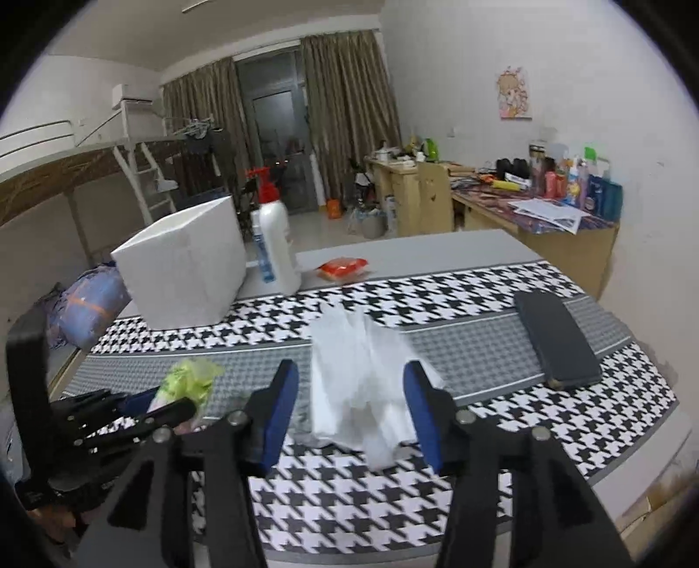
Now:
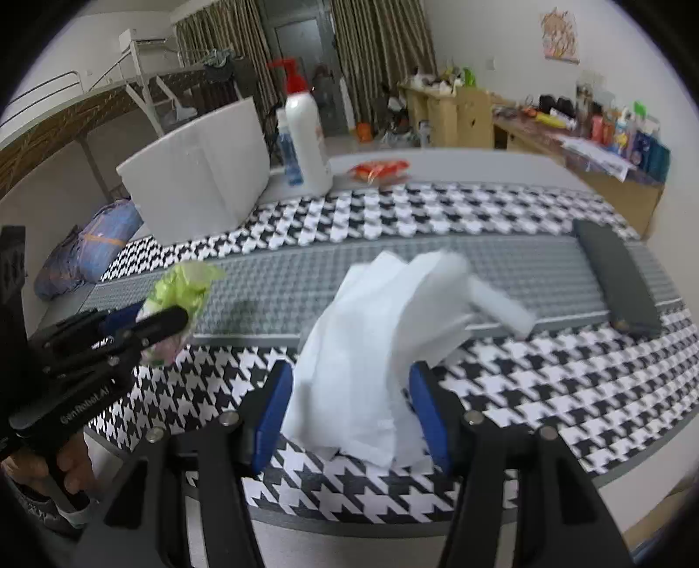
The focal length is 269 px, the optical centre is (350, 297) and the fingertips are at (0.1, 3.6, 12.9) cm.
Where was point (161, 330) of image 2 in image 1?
[176, 418]
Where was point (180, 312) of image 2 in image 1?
[189, 403]
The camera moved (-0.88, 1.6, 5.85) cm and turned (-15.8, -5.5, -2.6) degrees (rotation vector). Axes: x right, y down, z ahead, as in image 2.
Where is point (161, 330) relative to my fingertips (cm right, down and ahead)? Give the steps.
Same point in image 1: (176, 418)
Lens distortion: too large to triangulate
Depth ~ 13.5 cm
Right of the camera ~ -11.7 cm
Down from the camera ~ 2.0 cm
Offset = (right, down, depth) - fingertips = (-11.7, 2.0, 13.5) - (0.1, 3.6, 12.9) = (-11.8, -1.6, 0.6) cm
Would the fingertips close on that exact spot? no
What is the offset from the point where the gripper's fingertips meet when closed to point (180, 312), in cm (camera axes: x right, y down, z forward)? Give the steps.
Same point in image 1: (189, 403)
Lens distortion: too large to triangulate
Depth ~ 15.0 cm
Right of the camera ~ -11.1 cm
Down from the camera ~ 0.9 cm
Offset = (right, down, depth) - fingertips = (-11.1, 0.9, 15.0) - (0.1, 3.6, 12.9) = (-11.2, -2.7, 2.1) cm
Would the fingertips close on that exact spot? no
